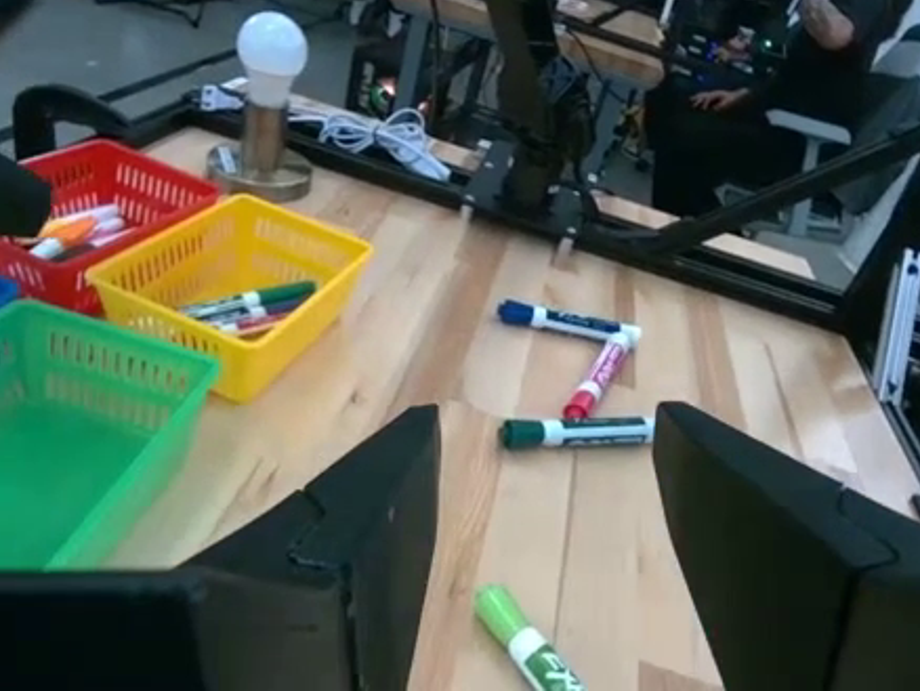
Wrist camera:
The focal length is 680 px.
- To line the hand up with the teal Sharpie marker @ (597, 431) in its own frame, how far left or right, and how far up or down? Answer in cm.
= 6 to the right; 17 down
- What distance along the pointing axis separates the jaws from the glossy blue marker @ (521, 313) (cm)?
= 42
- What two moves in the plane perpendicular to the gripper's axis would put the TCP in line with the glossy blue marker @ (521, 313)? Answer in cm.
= 1 to the right; 13 down
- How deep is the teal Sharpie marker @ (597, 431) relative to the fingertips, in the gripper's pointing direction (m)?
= 0.30
